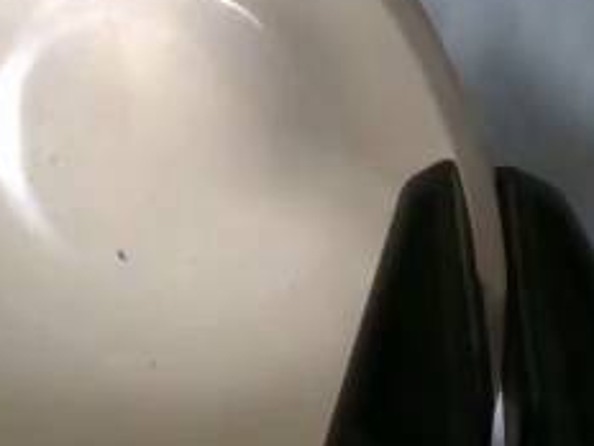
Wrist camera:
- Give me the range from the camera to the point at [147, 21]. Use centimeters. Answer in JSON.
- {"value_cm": 15.3}
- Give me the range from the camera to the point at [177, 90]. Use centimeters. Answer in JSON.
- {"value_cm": 15.7}
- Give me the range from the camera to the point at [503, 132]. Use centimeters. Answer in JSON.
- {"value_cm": 64.9}
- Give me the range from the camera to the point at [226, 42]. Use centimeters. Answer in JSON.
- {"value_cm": 15.0}
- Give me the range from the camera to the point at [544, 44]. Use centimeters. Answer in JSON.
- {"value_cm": 62.3}
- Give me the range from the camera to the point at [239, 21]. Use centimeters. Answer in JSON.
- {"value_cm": 14.7}
